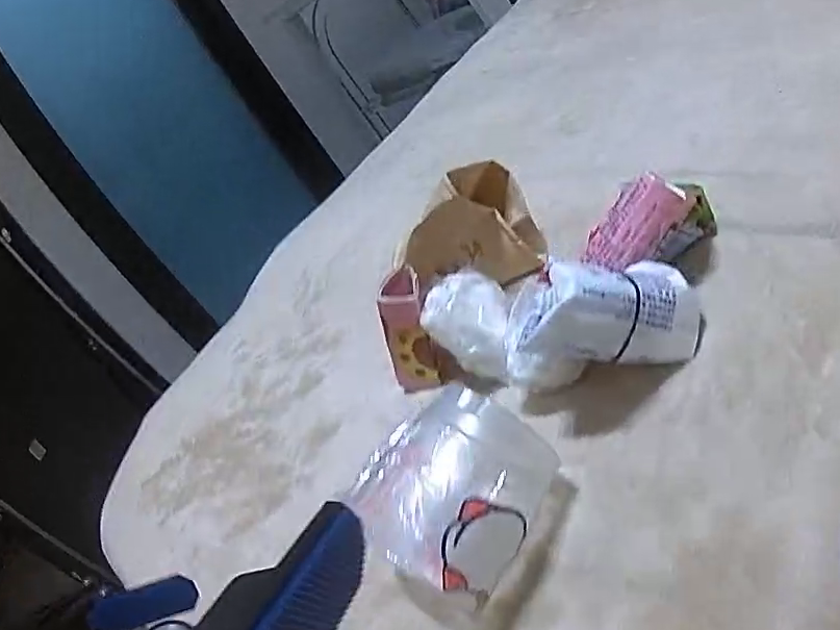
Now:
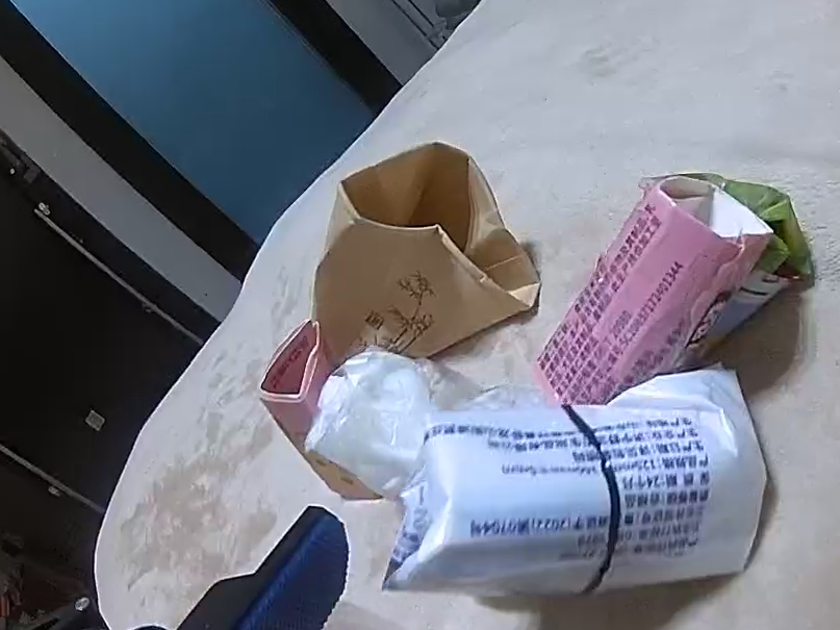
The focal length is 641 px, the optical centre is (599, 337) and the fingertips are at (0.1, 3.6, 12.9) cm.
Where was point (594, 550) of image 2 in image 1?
[629, 315]
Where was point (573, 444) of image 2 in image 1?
[616, 273]
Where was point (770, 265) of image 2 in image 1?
[694, 220]
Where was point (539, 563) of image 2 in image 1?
[606, 317]
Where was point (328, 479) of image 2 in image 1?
[404, 375]
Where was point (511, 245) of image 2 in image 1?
[532, 227]
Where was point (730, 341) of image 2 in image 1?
[672, 264]
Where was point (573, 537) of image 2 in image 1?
[621, 306]
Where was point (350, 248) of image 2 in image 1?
[437, 218]
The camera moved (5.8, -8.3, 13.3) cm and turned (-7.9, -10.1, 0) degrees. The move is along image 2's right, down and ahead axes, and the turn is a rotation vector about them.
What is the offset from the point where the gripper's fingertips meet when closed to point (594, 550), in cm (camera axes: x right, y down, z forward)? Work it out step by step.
Same point in image 1: (629, 315)
Lens distortion: small
With the camera's turn undone = (629, 315) rotated by (7.9, 10.1, 0) degrees = (746, 224)
Disparity in y = 224 - 550 = -326 px
Pixels from centre = 224 - 337 = -113 px
Depth = (focal length * move down - pixels from centre * move ahead) / disparity = (641 * (-8.3) - (-113) * 13.3) / (-326) = (-5320.3 - (-1502.9)) / (-326) = -3817.4 / (-326) = 11.7 cm
Right of the camera = (x - centre x) * depth / focal length = (594 - 599) * 11.7 / 641 = -0.1 cm
Down from the camera = (y - centre y) * depth / focal length = (550 - 337) * 11.7 / 641 = 3.9 cm
Offset = (right, down, depth) - fingertips = (-0.1, 3.9, 11.7) - (0.1, 3.6, 12.9) = (-0.2, 0.3, -1.2) cm
Would the fingertips close on that exact spot? yes
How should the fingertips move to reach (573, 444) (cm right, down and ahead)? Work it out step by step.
Same point in image 1: (616, 273)
Lens distortion: small
With the camera's turn undone = (616, 273) rotated by (7.9, 10.1, 0) degrees = (733, 179)
Disparity in y = 179 - 444 = -265 px
Pixels from centre = 179 - 337 = -158 px
Depth = (focal length * move down - pixels from centre * move ahead) / disparity = (641 * (-8.3) - (-158) * 13.3) / (-265) = (-5320.3 - (-2101.4)) / (-265) = -3218.9 / (-265) = 12.1 cm
Right of the camera = (x - centre x) * depth / focal length = (573 - 599) * 12.1 / 641 = -0.5 cm
Down from the camera = (y - centre y) * depth / focal length = (444 - 337) * 12.1 / 641 = 2.0 cm
Offset = (right, down, depth) - fingertips = (-0.5, 2.0, 12.1) - (0.1, 3.6, 12.9) = (-0.6, -1.6, -0.8) cm
Would the fingertips close on that exact spot? maybe
